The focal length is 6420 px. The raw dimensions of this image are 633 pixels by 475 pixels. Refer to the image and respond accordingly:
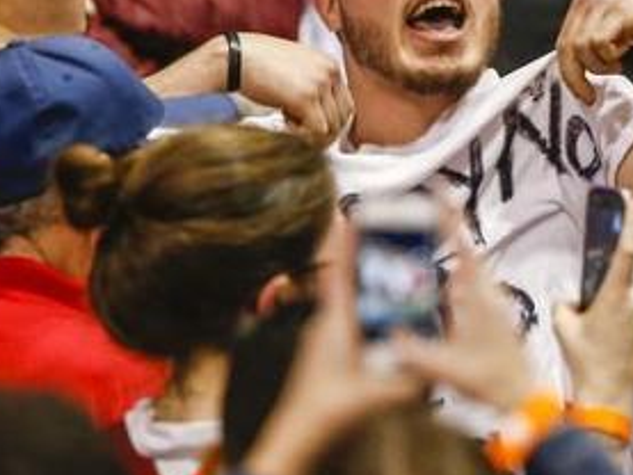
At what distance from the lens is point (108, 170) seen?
8571mm

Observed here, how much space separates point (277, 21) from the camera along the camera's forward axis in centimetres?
1257

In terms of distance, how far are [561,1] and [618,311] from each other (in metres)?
5.71

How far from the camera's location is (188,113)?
31.9 ft

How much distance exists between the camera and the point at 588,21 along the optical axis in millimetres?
10145

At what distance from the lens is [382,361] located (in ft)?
20.9

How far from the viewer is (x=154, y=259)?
7853 millimetres

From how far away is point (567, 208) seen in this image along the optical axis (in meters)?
10.3

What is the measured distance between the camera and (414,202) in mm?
6820

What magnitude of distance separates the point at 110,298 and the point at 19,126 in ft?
3.78

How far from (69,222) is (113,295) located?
904 millimetres

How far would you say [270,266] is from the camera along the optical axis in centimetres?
785

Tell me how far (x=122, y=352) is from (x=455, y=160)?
78.4 inches

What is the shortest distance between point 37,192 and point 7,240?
0.29ft

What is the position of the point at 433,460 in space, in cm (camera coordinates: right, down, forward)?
(11, 21, 599)

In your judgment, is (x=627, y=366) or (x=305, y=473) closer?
(x=305, y=473)

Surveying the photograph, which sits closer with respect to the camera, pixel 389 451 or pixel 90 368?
pixel 389 451

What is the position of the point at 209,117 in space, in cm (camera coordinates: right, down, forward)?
(-16, -18, 964)

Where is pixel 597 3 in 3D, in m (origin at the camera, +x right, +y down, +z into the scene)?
(0.44, -0.37, 10.15)

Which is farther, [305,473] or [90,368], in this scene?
[90,368]

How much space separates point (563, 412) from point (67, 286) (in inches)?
60.0
